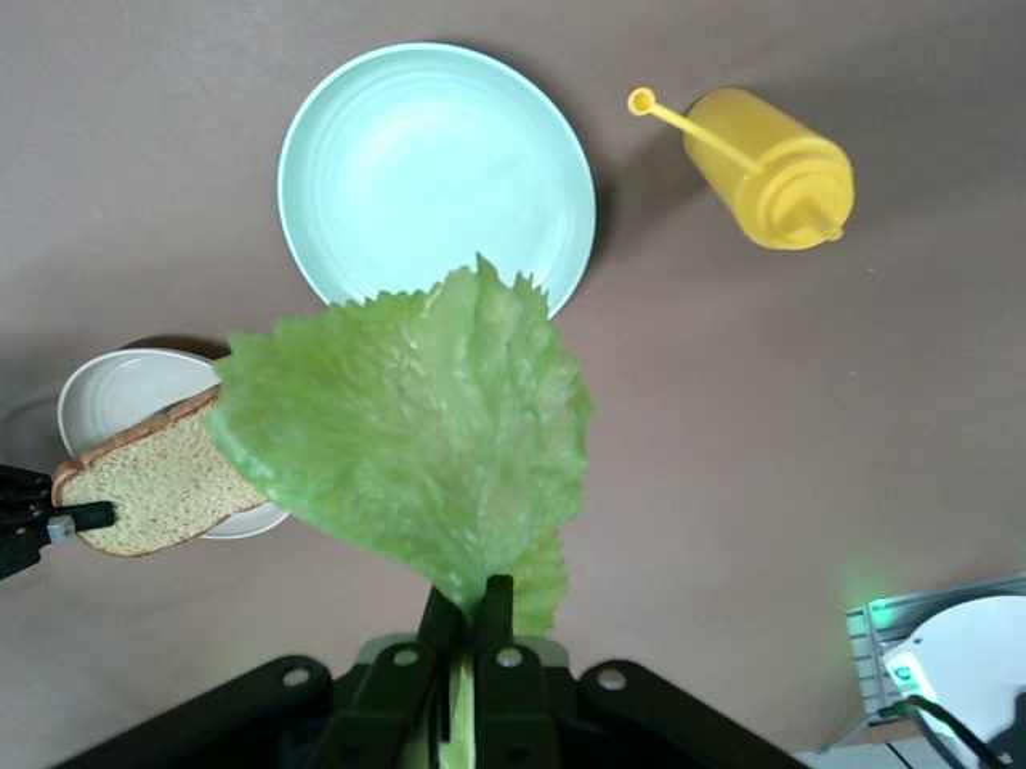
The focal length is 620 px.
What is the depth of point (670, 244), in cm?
41.6
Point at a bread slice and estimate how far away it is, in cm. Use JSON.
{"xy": [162, 471], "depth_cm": 49.0}
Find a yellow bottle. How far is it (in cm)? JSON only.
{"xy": [781, 177], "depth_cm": 24.7}
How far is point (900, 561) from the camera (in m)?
0.574
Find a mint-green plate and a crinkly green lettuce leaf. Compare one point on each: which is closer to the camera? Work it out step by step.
Mint-green plate: at (428, 159), depth: about 39.0 cm
Crinkly green lettuce leaf: at (414, 423), depth: about 14.4 cm
Depths: 14.4 < 39.0
Closer to the camera: crinkly green lettuce leaf
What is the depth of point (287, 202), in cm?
38.9
